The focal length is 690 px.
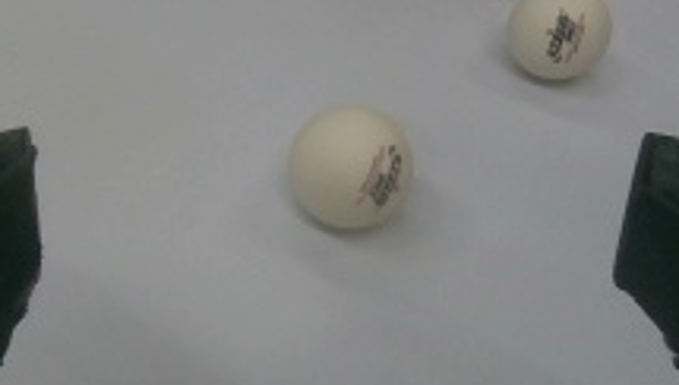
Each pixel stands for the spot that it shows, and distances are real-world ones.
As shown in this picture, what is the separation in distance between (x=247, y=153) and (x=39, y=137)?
3.19 inches

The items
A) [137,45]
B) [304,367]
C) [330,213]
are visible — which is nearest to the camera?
[304,367]

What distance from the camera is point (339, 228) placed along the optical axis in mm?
236

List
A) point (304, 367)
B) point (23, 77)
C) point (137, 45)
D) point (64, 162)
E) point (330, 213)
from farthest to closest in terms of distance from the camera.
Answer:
point (137, 45), point (23, 77), point (64, 162), point (330, 213), point (304, 367)

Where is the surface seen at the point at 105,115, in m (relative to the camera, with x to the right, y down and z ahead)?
(-0.093, -0.031, 0.263)

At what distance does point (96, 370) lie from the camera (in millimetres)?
192

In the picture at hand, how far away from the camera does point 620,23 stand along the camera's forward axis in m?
0.338

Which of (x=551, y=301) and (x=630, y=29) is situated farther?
(x=630, y=29)

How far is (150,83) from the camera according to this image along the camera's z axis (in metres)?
0.279

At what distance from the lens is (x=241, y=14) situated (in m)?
0.319

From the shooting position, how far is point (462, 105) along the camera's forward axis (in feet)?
0.940

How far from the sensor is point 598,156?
273 millimetres

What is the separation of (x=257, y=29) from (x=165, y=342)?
0.163 m

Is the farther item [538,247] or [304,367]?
[538,247]

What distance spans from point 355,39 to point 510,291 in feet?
0.460

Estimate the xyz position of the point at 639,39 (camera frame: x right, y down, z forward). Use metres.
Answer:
(0.138, -0.072, 0.331)

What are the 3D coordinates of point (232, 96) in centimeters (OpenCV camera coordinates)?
(-4.5, -4.0, 27.8)

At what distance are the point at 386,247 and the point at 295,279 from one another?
0.109 feet

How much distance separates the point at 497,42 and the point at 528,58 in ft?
0.114

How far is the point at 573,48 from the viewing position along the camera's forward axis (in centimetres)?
27.7

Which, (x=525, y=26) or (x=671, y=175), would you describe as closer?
(x=671, y=175)

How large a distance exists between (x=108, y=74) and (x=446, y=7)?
166 mm

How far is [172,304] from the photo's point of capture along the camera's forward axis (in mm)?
209
